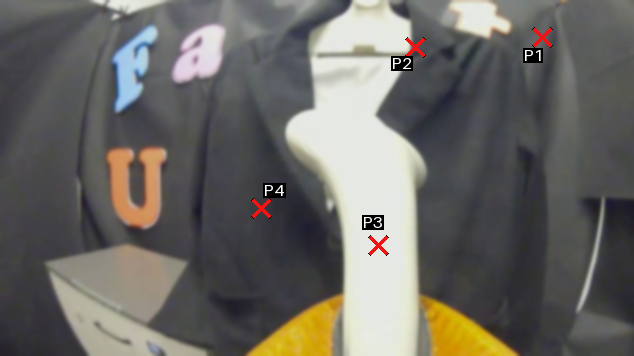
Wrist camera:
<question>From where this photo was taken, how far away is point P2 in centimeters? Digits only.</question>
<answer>31.9</answer>
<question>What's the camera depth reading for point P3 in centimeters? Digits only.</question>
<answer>10.9</answer>
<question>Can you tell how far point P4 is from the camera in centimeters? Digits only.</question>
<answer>33.0</answer>
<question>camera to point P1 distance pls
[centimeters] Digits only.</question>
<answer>68.1</answer>
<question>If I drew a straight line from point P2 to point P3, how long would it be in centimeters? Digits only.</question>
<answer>30.7</answer>
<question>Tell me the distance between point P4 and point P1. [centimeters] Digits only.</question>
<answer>99.8</answer>
